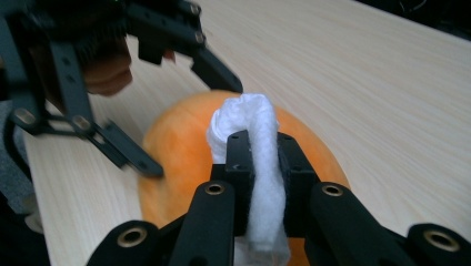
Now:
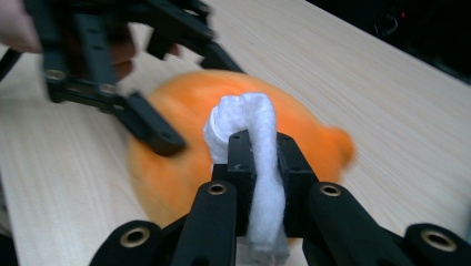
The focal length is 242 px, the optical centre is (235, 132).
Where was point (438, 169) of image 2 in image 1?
[465, 150]
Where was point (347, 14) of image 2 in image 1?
out of view
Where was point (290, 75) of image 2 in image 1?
[297, 65]
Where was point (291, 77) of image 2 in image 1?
[298, 66]
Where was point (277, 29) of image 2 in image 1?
[283, 19]
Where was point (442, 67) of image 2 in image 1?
out of view
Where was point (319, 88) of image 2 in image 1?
[328, 74]
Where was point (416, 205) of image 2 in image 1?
[437, 191]
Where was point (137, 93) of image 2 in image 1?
moved
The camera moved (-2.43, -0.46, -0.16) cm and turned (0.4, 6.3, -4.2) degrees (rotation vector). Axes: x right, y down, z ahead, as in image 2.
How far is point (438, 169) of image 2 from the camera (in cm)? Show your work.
In image 1: (465, 150)
Lens distortion: small
Corrected for the turn = (465, 150) rotated by (-0.4, -6.3, 4.2) degrees = (417, 164)
Disparity in x = 417 - 438 = -21 px
Pixels from centre = 417 - 235 = 182 px
Depth = (focal length * move right - pixels from centre * move ahead) / disparity = (242 * (-2.43) - 182 * (-0.16)) / (-21) = (-588.06 - (-29.12)) / (-21) = -558.94 / (-21) = 26.6 cm
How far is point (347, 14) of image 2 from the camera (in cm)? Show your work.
In image 1: out of view, so can't triangulate
Depth by eye ~ 139.2 cm
